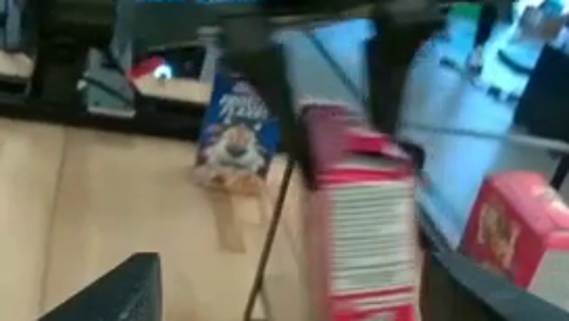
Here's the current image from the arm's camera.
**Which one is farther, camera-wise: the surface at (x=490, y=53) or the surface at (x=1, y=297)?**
surface at (x=490, y=53)

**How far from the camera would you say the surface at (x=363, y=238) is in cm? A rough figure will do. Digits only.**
30

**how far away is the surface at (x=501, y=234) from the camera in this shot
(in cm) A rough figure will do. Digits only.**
42

